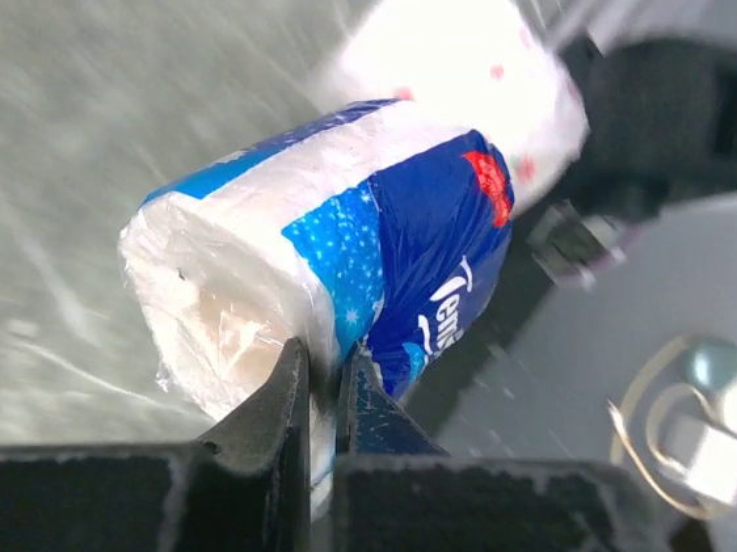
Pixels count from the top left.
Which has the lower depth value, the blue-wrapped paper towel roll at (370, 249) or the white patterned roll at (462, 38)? Of the blue-wrapped paper towel roll at (370, 249) and the white patterned roll at (462, 38), the one in front from the camera's view is the blue-wrapped paper towel roll.
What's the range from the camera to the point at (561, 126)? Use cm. The point at (561, 126) lies at roughly 25.0cm from the camera.
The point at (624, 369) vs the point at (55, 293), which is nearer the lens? From the camera's viewpoint, the closer of the point at (624, 369) and the point at (55, 293) is the point at (55, 293).
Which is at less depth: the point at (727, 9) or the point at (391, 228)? Measured from the camera, the closer of the point at (727, 9) and the point at (391, 228) is the point at (391, 228).
